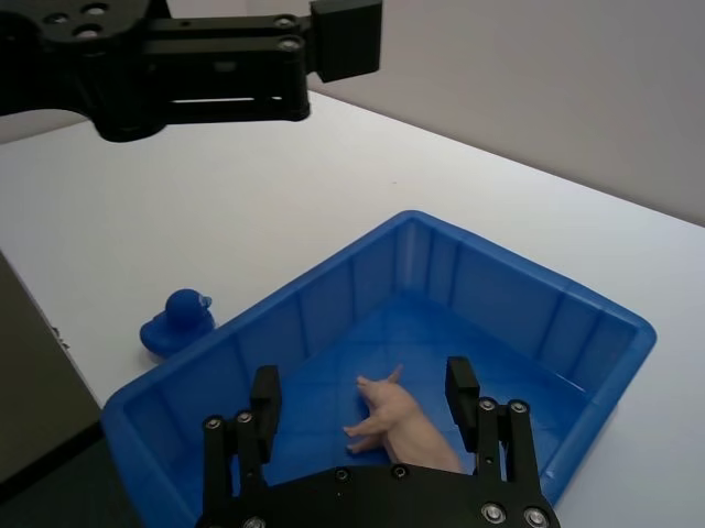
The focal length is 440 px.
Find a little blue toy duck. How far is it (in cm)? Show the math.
Location: (177, 321)
Opposite edges: (143, 344), (210, 299)
Size in pixels = √((210 − 143)² + (344 − 299)²) = 81 px
Physical size ≈ 5.6 cm
Distance from the camera = focal length × physical size ÷ size in pixels = 440 × 5.6 ÷ 81 = 30.4 cm
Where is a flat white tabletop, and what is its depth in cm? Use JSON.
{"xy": [221, 220], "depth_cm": 45.6}
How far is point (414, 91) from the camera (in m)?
0.60
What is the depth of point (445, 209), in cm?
45.6
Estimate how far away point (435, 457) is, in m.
0.23
